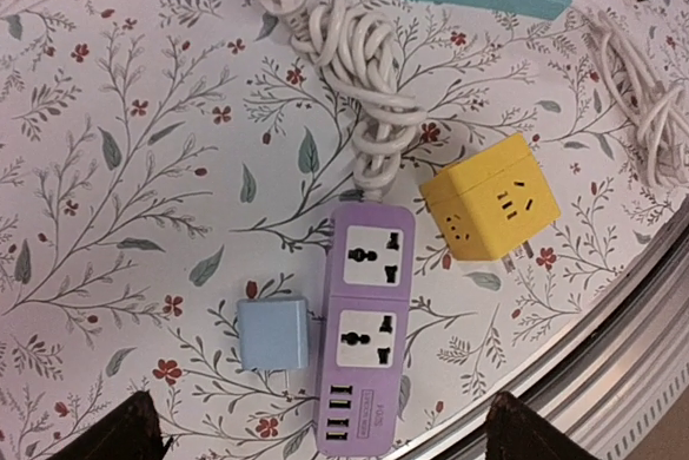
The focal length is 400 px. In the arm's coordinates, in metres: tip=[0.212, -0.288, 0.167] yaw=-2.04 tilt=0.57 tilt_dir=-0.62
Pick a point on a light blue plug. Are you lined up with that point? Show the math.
Light blue plug: pixel (272, 334)
Where the gripper would land: (301, 334)
Error right in the picture ~ -0.017 m
Error up in the picture ~ 0.000 m
Picture right, in the arm's axes = (cos(yaw), sin(yaw)) = (cos(-2.04), sin(-2.04)) = (-0.452, -0.892)
Picture up, in the arm's axes = (-sin(yaw), cos(yaw)) = (0.892, -0.452)
Move = error right * picture right + error up * picture up = -0.017 * (-0.452, -0.892) + 0.000 * (0.892, -0.452) = (0.008, 0.015) m
Goal = tip + move = (0.212, -0.288) + (0.008, 0.015) = (0.220, -0.273) m
Length of the move = sqrt(0.008**2 + 0.015**2) = 0.017 m
Lined up (within 0.02 m)? 0.017 < 0.02, so yes
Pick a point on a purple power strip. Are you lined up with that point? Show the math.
Purple power strip: pixel (365, 324)
Where the gripper would land: (301, 334)
Error right in the picture ~ 0.037 m
Error up in the picture ~ 0.005 m
Picture right, in the arm's axes = (cos(yaw), sin(yaw)) = (cos(-2.04), sin(-2.04)) = (-0.452, -0.892)
Picture up, in the arm's axes = (-sin(yaw), cos(yaw)) = (0.892, -0.452)
Move = error right * picture right + error up * picture up = 0.037 * (-0.452, -0.892) + 0.005 * (0.892, -0.452) = (-0.012, -0.035) m
Goal = tip + move = (0.212, -0.288) + (-0.012, -0.035) = (0.200, -0.323) m
Length of the move = sqrt((-0.012)**2 + (-0.035)**2) = 0.037 m
Lined up (within 0.02 m)? 0.037 >= 0.02, so no
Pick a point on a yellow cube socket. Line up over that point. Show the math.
Yellow cube socket: pixel (491, 198)
Where the gripper would land: (301, 334)
Error right in the picture ~ 0.105 m
Error up in the picture ~ 0.077 m
Picture right, in the arm's axes = (cos(yaw), sin(yaw)) = (cos(-2.04), sin(-2.04)) = (-0.452, -0.892)
Picture up, in the arm's axes = (-sin(yaw), cos(yaw)) = (0.892, -0.452)
Move = error right * picture right + error up * picture up = 0.105 * (-0.452, -0.892) + 0.077 * (0.892, -0.452) = (0.021, -0.128) m
Goal = tip + move = (0.212, -0.288) + (0.021, -0.128) = (0.233, -0.416) m
Length of the move = sqrt(0.021**2 + (-0.128)**2) = 0.130 m
Lined up already (within 0.02 m)? 0.130 >= 0.02, so no
